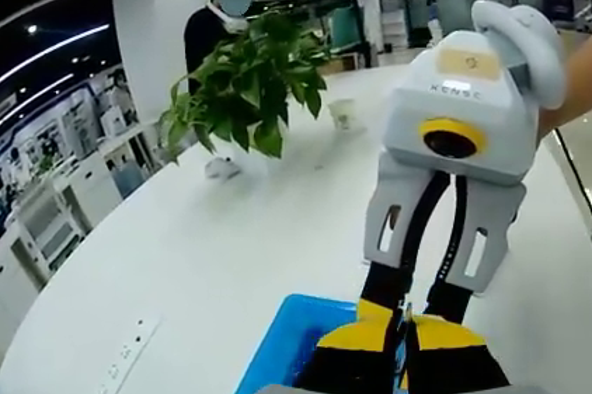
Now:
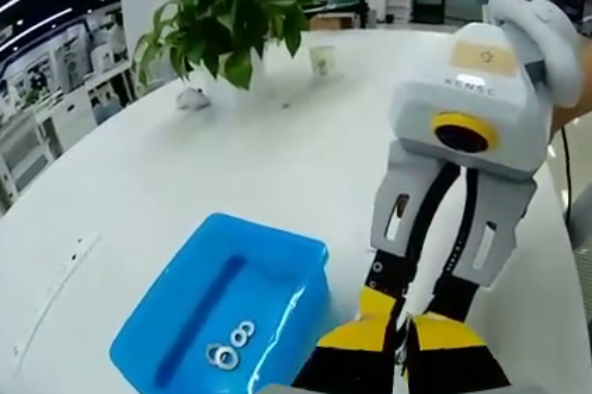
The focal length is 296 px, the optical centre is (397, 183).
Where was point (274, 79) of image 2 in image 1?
[295, 136]
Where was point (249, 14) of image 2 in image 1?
[267, 82]
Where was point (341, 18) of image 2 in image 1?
[344, 58]
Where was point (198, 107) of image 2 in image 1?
[229, 175]
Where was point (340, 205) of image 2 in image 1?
hidden
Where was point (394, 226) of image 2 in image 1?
moved
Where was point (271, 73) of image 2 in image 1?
[292, 131]
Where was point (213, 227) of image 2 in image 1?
[291, 309]
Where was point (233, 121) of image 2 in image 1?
[268, 188]
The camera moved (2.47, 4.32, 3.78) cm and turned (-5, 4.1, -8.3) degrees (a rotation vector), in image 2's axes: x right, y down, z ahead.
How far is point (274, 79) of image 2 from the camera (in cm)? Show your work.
Match in image 1: (295, 136)
Lens distortion: too large to triangulate
Depth ≈ 72.5 cm
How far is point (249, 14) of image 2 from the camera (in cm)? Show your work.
Match in image 1: (267, 82)
Lens distortion: too large to triangulate
Depth ≈ 41.0 cm
